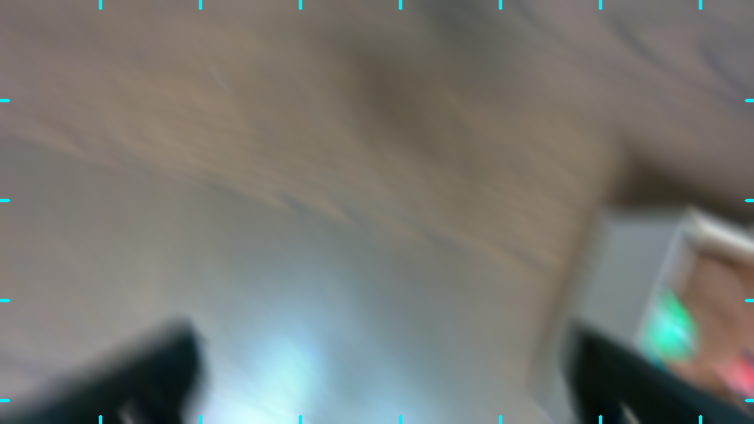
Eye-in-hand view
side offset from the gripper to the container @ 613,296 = Right by 19 centimeters.
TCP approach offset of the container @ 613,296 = 18 centimeters.
